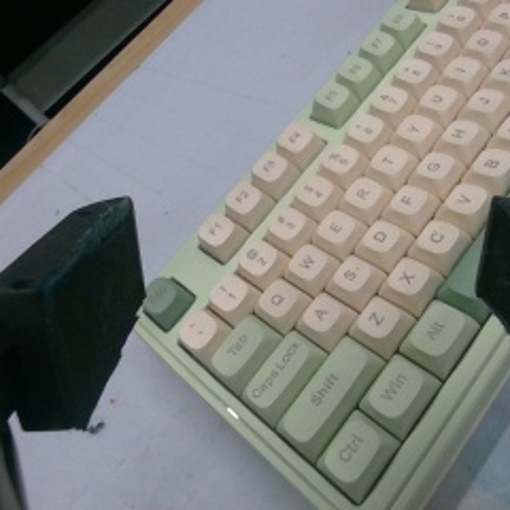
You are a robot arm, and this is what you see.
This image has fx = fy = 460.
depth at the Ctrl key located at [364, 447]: 142 millimeters
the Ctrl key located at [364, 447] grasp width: 17 millimeters
